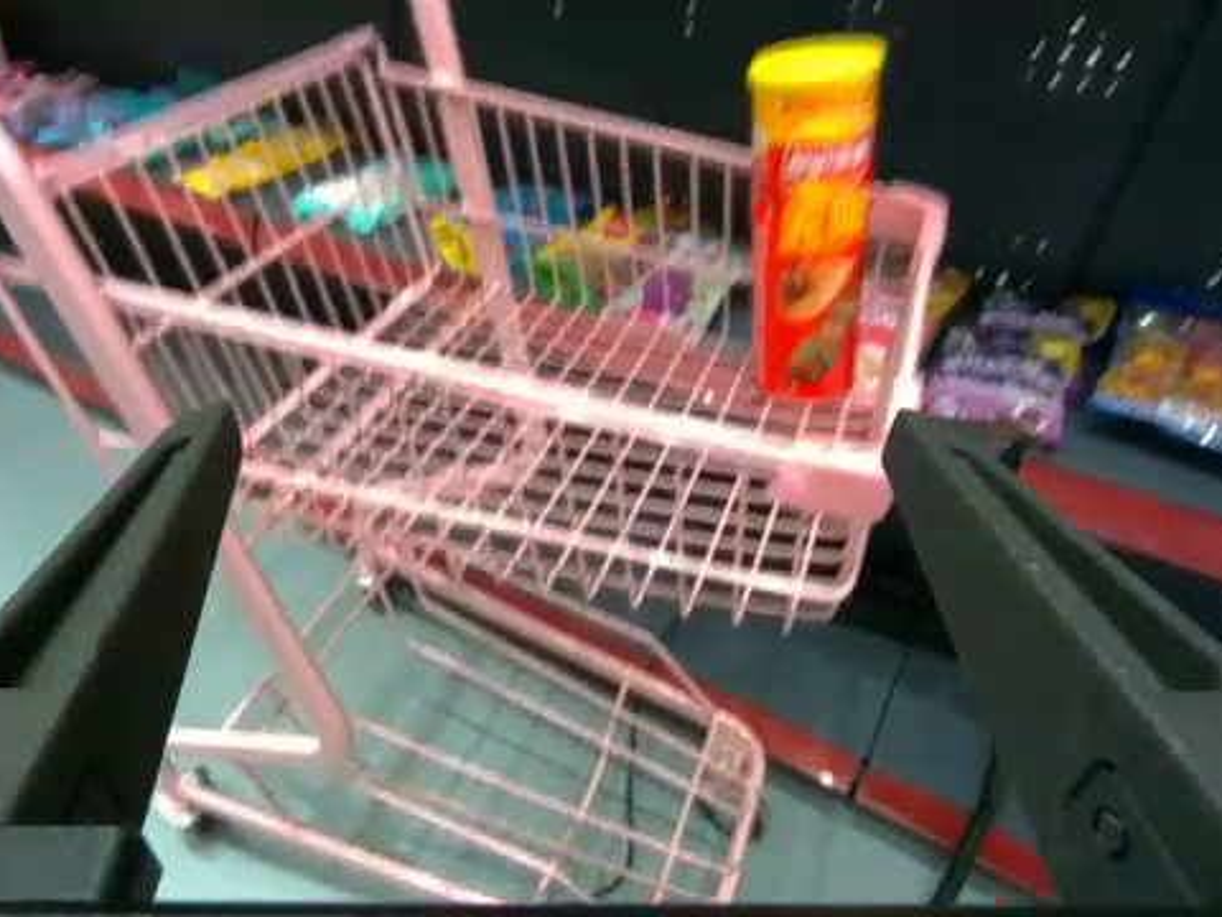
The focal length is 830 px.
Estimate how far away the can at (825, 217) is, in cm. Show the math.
Real size ≈ 6.5 cm
Edge pixels: (756, 212), (870, 221)
Size in the image = √((870 - 756)² + (221 - 212)²) = 114 px
Distance = focal length × real size / size in the image = 830 × 6.5 / 114 = 47.3 cm
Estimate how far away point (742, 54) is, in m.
0.874
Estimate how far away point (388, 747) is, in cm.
102.7
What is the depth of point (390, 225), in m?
1.001
